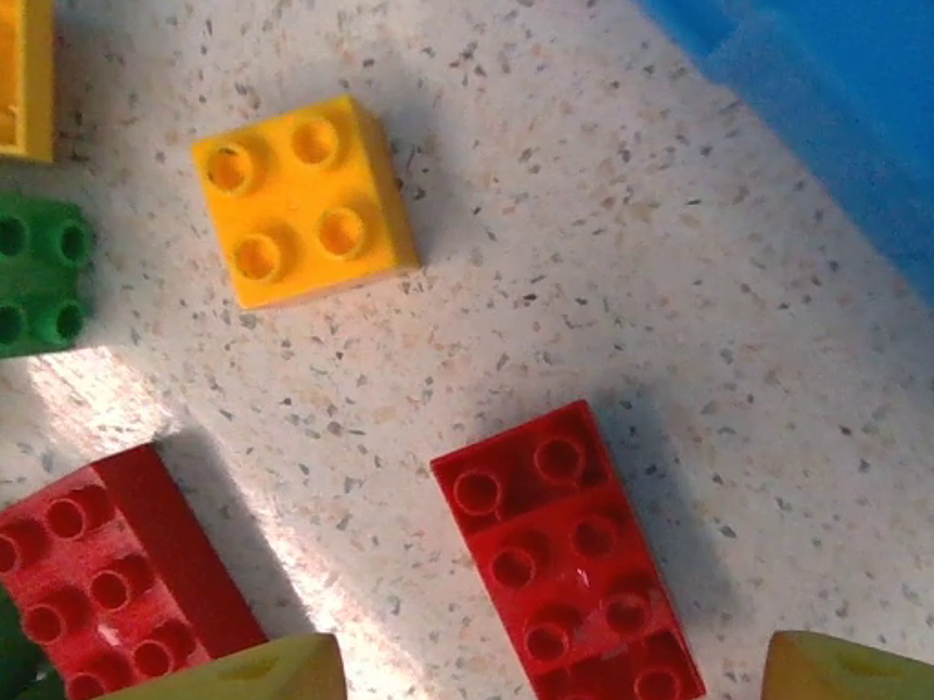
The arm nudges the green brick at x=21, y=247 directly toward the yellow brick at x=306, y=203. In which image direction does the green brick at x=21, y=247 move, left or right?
right
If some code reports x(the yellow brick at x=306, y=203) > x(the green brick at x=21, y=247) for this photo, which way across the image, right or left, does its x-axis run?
right
